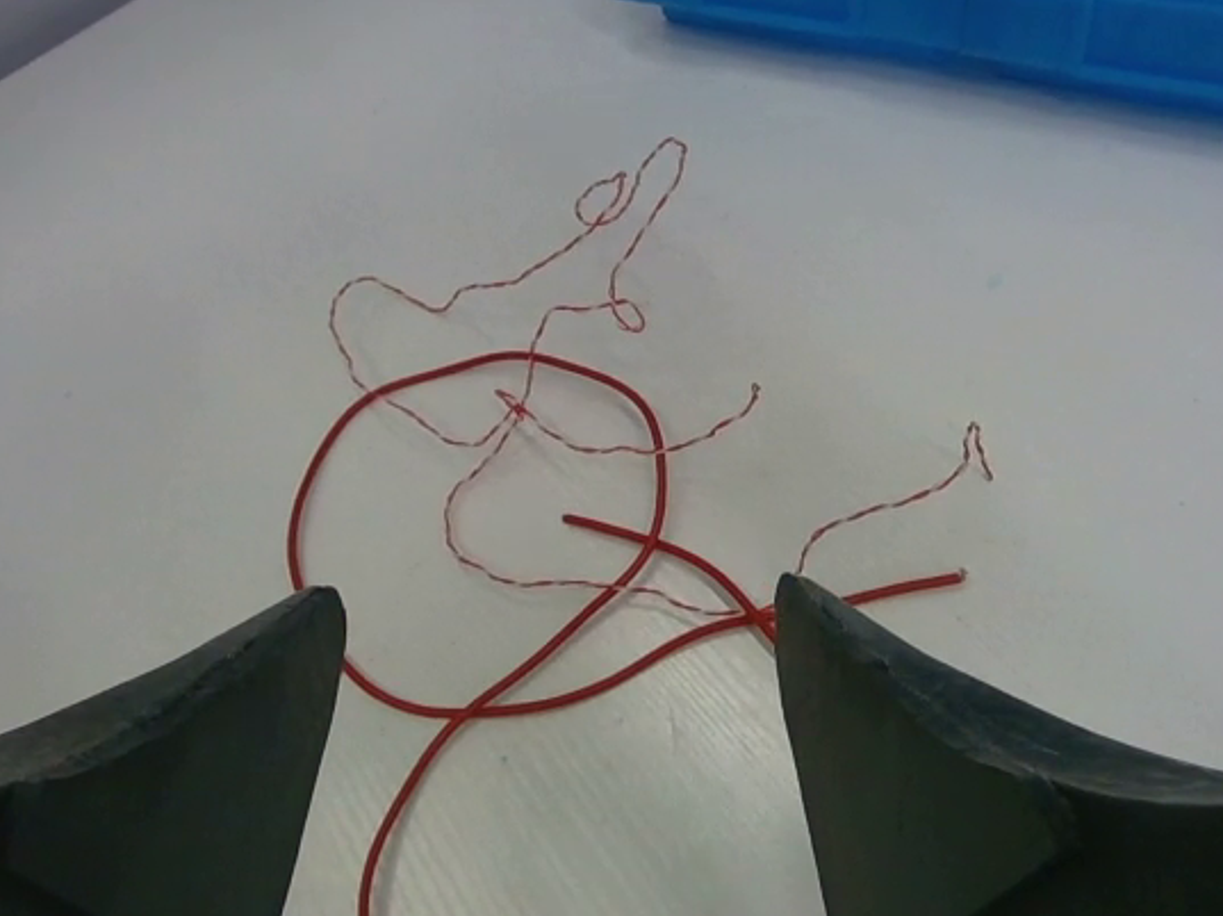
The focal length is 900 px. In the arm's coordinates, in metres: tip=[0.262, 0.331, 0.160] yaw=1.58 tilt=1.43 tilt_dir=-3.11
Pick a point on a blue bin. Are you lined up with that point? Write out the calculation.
Blue bin: at (1126, 14)
Spot straight below the gripper: (659, 790)
Error right in the picture: about 0.180 m
Error up in the picture: about 0.232 m
Picture right, in the arm's axes = (cos(yaw), sin(yaw)) = (cos(1.58), sin(1.58)) = (-0.009, 1.000)
Picture up, in the arm's axes = (-sin(yaw), cos(yaw)) = (-1.000, -0.009)
Move = error right * picture right + error up * picture up = 0.180 * (-0.009, 1.000) + 0.232 * (-1.000, -0.009) = (-0.234, 0.178) m
Target = tip + move = (0.262, 0.331) + (-0.234, 0.178) = (0.028, 0.509) m
Length of the move = sqrt((-0.234)^2 + 0.178^2) = 0.294 m
Lined up (within 0.02 m)? 0.294 >= 0.02, so no
